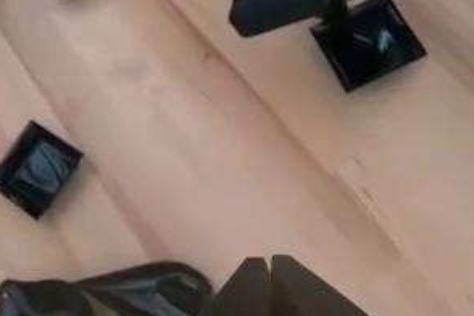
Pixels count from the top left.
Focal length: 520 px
### Give me the width of the black square plate at (370, 47), please. I need it in centimeters. Roughly is fine. Spell it out.
six centimetres

### What's the depth to the black square plate at (370, 47) in centimeters? Roughly is fine. Spell it out.
thirty-eight centimetres

